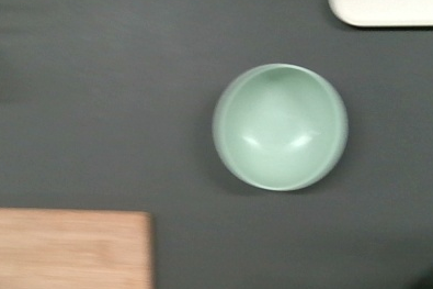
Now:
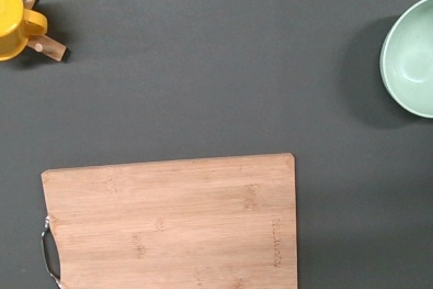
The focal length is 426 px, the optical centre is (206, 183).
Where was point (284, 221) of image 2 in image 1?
[134, 280]
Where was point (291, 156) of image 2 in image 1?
[142, 215]
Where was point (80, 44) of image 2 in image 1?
out of view
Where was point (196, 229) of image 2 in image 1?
[51, 279]
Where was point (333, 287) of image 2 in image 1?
out of view
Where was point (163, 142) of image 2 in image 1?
[26, 190]
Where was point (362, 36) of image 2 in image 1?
[216, 100]
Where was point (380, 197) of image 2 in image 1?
[238, 266]
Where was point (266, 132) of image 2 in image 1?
[122, 189]
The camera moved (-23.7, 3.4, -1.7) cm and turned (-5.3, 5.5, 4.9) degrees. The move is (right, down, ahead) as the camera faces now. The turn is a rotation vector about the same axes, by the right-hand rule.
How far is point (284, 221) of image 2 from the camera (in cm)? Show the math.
Match in image 1: (134, 280)
Lens distortion: small
Without the rotation = (134, 280) rotated by (5.3, -5.5, -4.9) degrees = (100, 248)
Disparity in x = 100 − 284 = -184 px
Pixels from centre = 100 − 206 = -106 px
Depth = (focal length × move right − pixels from centre × move ahead) / disparity = (426 × (-23.7) − (-106) × (-1.7)) / (-184) = (-10096.2 − 180.2) / (-184) = -10276.4 / (-184) = 55.9 cm
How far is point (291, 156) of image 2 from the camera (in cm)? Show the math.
Match in image 1: (142, 215)
Lens distortion: small
Without the rotation = (142, 215) rotated by (5.3, -5.5, -4.9) degrees = (101, 183)
Disparity in x = 101 − 291 = -190 px
Pixels from centre = 101 − 206 = -105 px
Depth = (focal length × move right − pixels from centre × move ahead) / disparity = (426 × (-23.7) − (-105) × (-1.7)) / (-190) = (-10096.2 − 178.5) / (-190) = -10274.7 / (-190) = 54.1 cm
